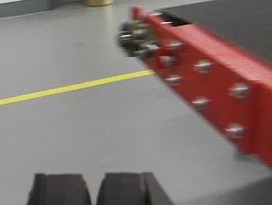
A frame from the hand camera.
How far off is pixel (214, 50) from whoever took this picture?
A) 1.11 m B) 0.65 m
Answer: B
How far off is pixel (37, 97) from whoever took this picture?
A) 5.42 m B) 2.19 m C) 1.39 m D) 3.44 m
Answer: B
Let me know the depth of pixel (10, 117).
A) 2.01 m B) 1.41 m
Answer: A
Depth-wise, pixel (269, 71) or pixel (181, 73): which comes first?
A) pixel (269, 71) B) pixel (181, 73)
Answer: A
Less than 1.4 m between the lens and pixel (35, 112)?
A) Yes B) No
Answer: B
If I'm looking through this camera, how far away is pixel (7, 111)?
A) 2.07 m B) 3.49 m C) 1.23 m D) 0.73 m
Answer: A
Give the 3D distance separating pixel (35, 112) and pixel (37, 97).
A) 0.07 m B) 0.15 m
Answer: B
